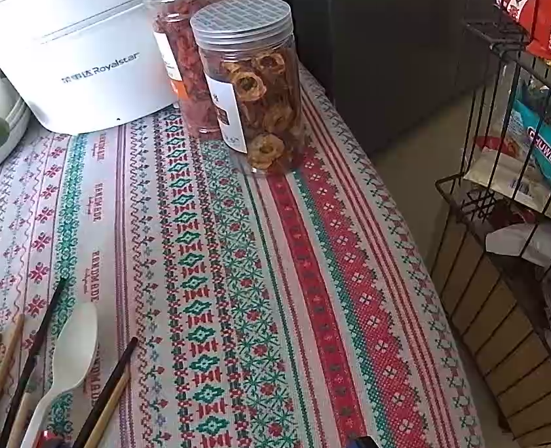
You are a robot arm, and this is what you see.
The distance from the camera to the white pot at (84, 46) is 10.5 in.
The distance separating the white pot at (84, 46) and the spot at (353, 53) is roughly 14.6 in.
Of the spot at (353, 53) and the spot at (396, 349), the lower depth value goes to the spot at (396, 349).
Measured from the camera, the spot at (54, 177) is 12.7 in away.
